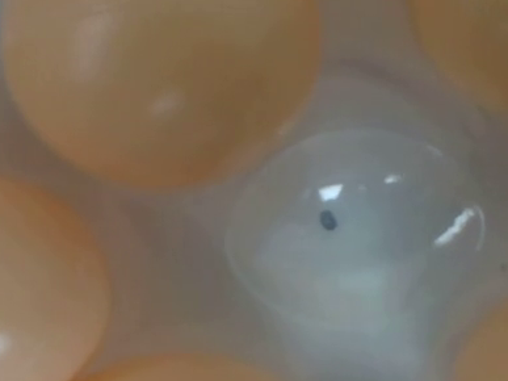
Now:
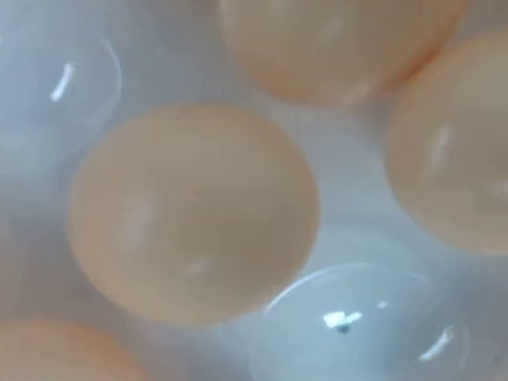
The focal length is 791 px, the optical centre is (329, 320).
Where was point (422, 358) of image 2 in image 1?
[436, 242]
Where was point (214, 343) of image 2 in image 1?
[187, 219]
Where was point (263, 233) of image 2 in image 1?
[254, 61]
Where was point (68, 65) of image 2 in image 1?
out of view
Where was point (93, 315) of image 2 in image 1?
[39, 180]
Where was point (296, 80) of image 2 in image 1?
out of view
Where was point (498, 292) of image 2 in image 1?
out of view
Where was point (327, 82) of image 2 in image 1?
out of view
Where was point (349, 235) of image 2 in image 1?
[353, 91]
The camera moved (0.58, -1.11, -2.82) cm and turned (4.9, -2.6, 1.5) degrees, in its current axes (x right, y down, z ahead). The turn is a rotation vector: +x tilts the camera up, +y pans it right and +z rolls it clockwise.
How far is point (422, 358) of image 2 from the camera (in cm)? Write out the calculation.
Match in image 1: (436, 242)
Lens distortion: small
Corrected for the turn = (436, 242) rotated by (-4.9, 2.6, -1.5) degrees = (471, 306)
Disparity in y = 306 - 358 = -52 px
Pixels from centre = 306 - 320 = -14 px
Depth = (focal length * move down - pixels from centre * move ahead) / disparity = (791 * (-1.11) - (-14) * (-2.82)) / (-52) = (-878.01 - 39.48) / (-52) = -917.49 / (-52) = 17.6 cm
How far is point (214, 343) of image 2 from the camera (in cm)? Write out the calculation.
Match in image 1: (187, 219)
Lens distortion: small
Corrected for the turn = (187, 219) rotated by (-4.9, 2.6, -1.5) degrees = (223, 291)
Disparity in y = 291 - 343 = -52 px
Pixels from centre = 291 - 320 = -29 px
Depth = (focal length * move down - pixels from centre * move ahead) / disparity = (791 * (-1.11) - (-29) * (-2.82)) / (-52) = (-878.01 - 81.78) / (-52) = -959.79 / (-52) = 18.5 cm
